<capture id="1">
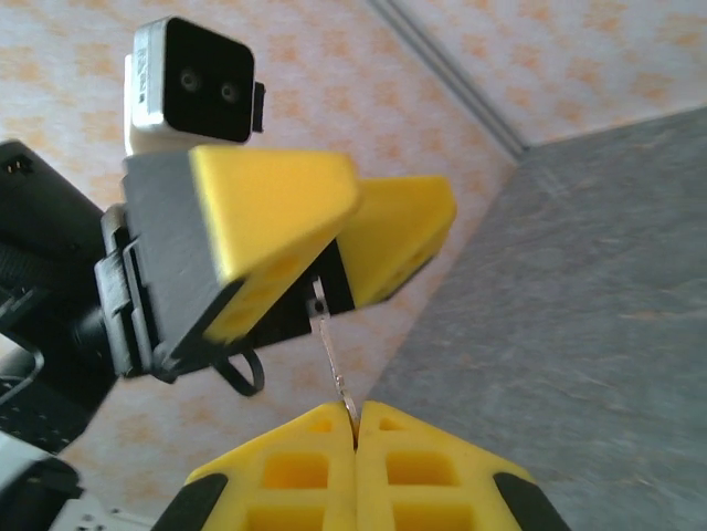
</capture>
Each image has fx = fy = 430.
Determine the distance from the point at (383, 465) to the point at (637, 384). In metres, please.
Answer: 0.434
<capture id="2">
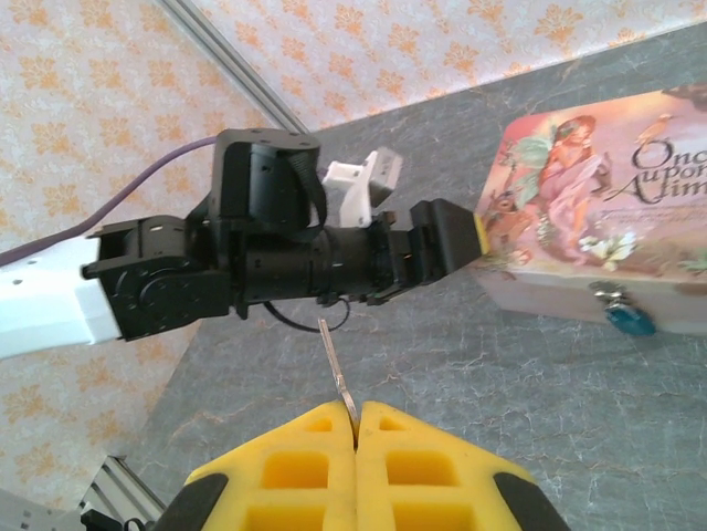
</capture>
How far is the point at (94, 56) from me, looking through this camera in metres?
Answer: 0.697
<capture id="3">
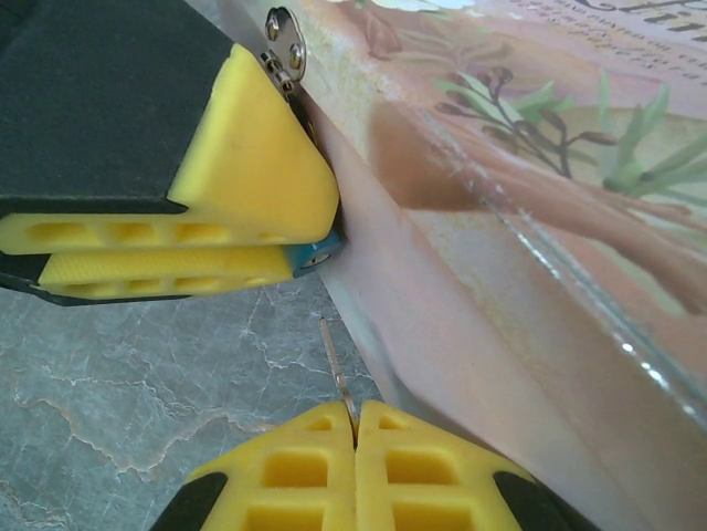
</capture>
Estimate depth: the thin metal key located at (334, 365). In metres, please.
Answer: 0.198
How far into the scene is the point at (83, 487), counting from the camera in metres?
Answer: 0.208
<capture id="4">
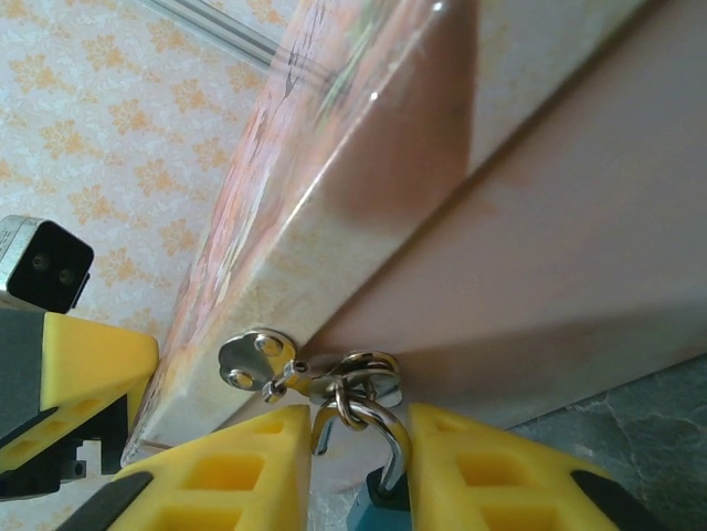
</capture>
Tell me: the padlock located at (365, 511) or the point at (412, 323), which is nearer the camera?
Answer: point at (412, 323)
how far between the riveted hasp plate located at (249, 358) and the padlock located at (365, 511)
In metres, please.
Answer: 0.047
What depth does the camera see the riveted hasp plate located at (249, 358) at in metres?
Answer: 0.083
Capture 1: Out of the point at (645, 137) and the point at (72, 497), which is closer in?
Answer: point at (72, 497)
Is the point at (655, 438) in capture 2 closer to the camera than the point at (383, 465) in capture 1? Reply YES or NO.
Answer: NO
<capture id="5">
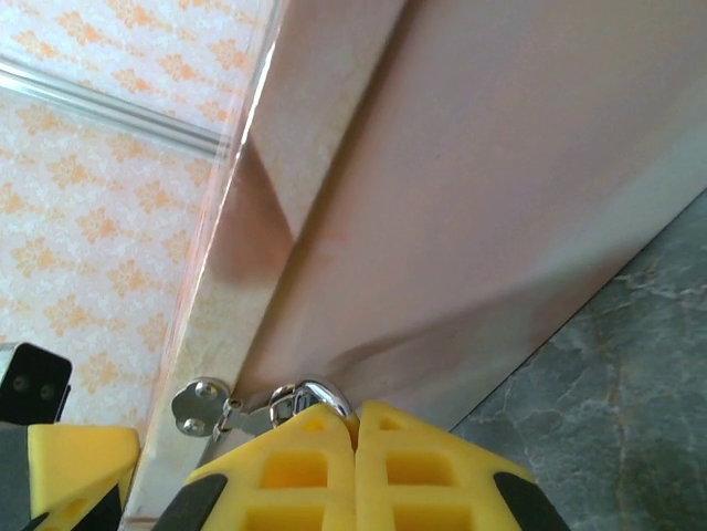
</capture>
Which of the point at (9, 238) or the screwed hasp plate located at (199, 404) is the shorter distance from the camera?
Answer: screwed hasp plate located at (199, 404)
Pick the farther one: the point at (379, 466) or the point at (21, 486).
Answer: point at (21, 486)
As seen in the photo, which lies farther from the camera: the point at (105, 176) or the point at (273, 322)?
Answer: point at (105, 176)
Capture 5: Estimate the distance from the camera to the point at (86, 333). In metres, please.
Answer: 0.625
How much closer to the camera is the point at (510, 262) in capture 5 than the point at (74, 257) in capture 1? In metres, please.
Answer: 0.104
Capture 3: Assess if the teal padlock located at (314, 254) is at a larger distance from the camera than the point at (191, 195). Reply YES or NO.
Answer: YES
